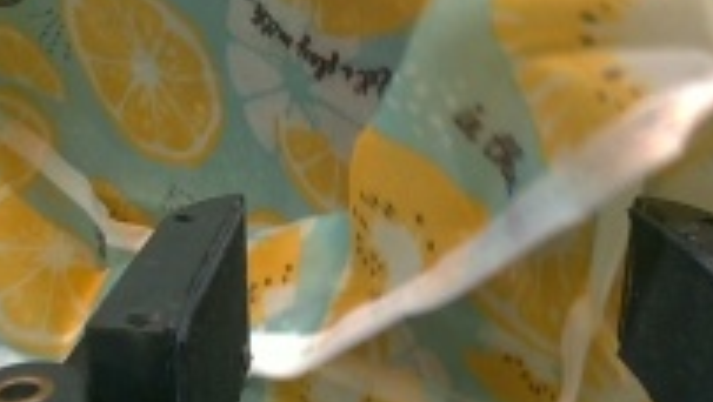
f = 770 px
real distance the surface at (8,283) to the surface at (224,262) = 14.2 cm
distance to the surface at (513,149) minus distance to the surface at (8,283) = -11.3 cm
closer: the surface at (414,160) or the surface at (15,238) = the surface at (414,160)
